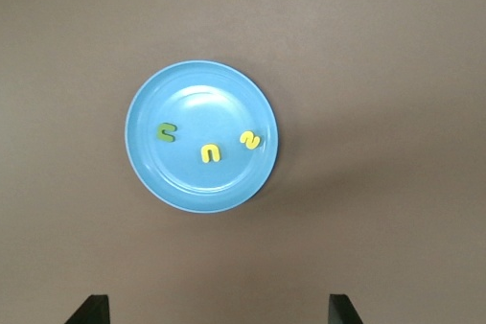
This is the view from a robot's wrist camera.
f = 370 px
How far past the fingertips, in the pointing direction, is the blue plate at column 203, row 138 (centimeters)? 34 centimeters
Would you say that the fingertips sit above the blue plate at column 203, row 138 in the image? no
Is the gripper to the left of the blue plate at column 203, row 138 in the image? no
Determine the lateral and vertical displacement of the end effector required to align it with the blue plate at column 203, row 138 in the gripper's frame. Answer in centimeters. left by 4 centimeters, up by 6 centimeters
